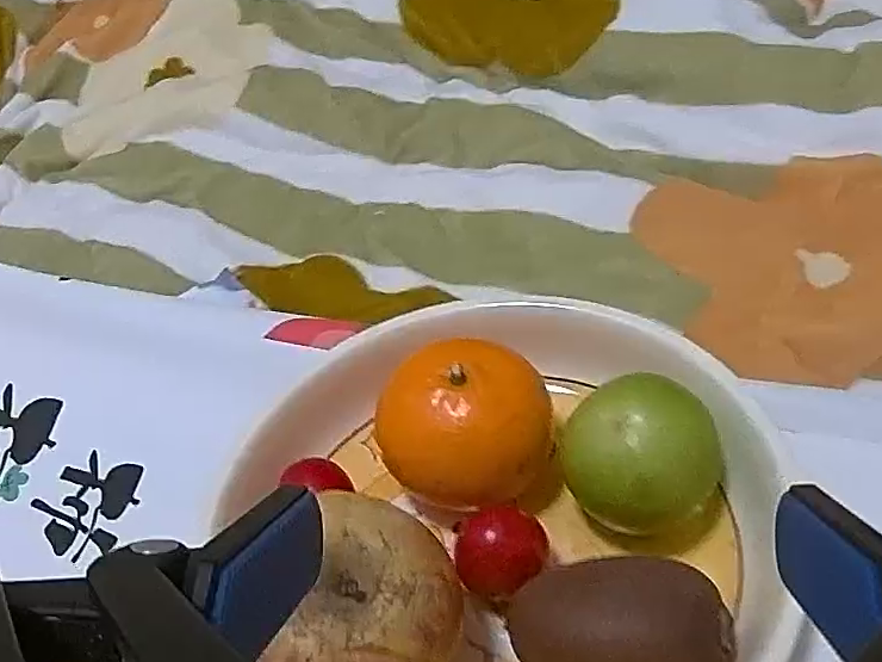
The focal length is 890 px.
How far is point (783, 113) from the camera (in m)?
0.718
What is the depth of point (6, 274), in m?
0.455
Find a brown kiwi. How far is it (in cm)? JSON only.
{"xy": [631, 639], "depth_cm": 23.7}
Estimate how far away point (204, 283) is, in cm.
69.1
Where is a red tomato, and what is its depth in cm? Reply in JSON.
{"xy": [498, 543], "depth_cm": 26.8}
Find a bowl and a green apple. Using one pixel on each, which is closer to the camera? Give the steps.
Bowl: pixel (577, 344), depth ≈ 33.6 cm
Green apple: pixel (644, 468), depth ≈ 27.4 cm
Compare the depths: 27.4 < 33.6
Answer: green apple
